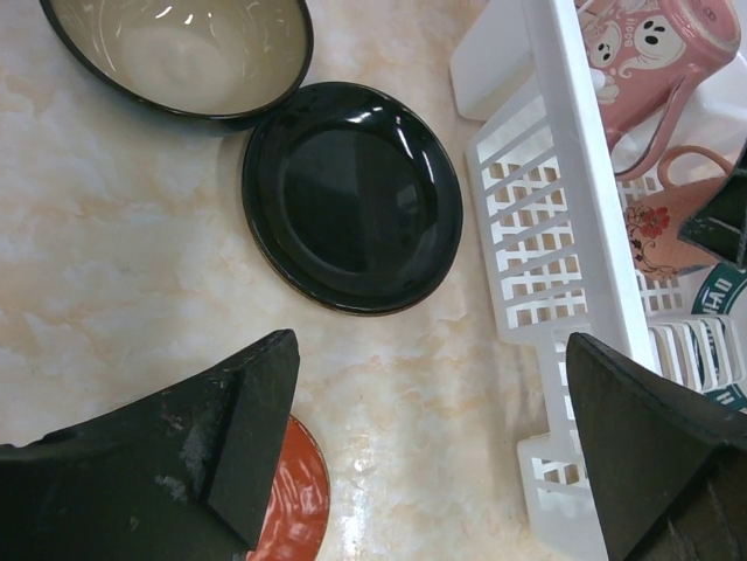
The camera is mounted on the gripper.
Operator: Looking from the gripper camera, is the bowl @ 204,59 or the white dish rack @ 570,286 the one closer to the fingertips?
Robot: the white dish rack
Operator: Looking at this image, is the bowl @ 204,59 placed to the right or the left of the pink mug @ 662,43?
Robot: left
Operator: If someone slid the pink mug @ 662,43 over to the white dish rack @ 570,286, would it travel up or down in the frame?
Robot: down
